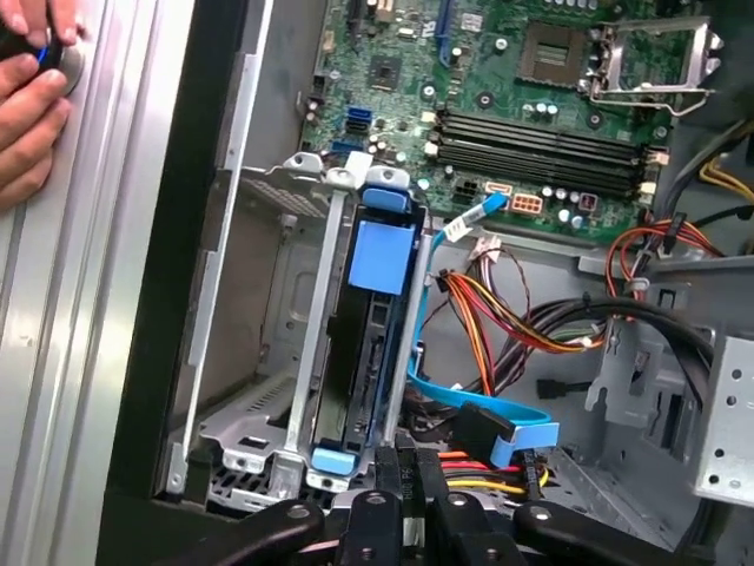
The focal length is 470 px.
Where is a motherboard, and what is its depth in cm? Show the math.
Location: (473, 94)
Edges: (318, 74), (671, 127)
Apparent span = √((671 − 318)² + (127 − 74)²) = 357 px
Actual span ≈ 24.2 cm
Distance = focal length × actual span / apparent span = 470 × 24.2 / 357 = 31.9 cm
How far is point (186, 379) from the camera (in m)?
0.18
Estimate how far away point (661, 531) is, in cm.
23.4
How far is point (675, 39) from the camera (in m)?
0.31
